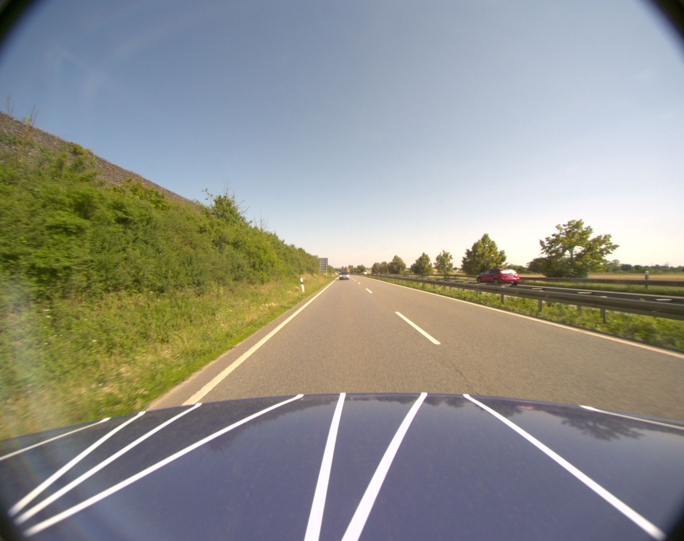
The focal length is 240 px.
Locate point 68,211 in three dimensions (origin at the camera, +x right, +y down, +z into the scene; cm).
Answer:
(-684, -154, 599)

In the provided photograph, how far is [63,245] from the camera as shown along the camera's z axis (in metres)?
5.59

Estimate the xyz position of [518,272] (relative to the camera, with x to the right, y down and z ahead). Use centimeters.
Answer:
(1391, -8, 1903)

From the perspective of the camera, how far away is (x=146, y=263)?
26.3ft

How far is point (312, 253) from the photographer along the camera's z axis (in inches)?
2166

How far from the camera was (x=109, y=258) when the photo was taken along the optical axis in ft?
22.6

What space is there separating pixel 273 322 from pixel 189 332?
2.40m

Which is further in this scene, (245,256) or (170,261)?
(245,256)

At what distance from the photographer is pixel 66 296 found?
18.7ft

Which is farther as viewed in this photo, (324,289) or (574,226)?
(574,226)

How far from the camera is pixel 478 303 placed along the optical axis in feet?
35.7

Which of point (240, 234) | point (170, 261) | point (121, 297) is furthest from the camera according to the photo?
point (240, 234)

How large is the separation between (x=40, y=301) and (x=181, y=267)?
5.24m

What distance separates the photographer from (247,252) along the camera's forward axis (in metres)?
19.0

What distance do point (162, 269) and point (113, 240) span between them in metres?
1.80

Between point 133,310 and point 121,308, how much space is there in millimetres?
333

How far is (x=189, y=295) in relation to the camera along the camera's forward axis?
9.68 metres

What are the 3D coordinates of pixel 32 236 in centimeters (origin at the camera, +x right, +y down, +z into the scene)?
(-651, -77, 504)

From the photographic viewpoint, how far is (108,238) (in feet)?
22.5

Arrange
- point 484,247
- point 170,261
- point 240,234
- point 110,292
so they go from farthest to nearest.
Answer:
point 484,247
point 240,234
point 170,261
point 110,292

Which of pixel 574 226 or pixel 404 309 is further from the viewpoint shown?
pixel 574 226

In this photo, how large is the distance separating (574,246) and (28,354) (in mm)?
32883

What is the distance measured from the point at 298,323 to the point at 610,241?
1126 inches
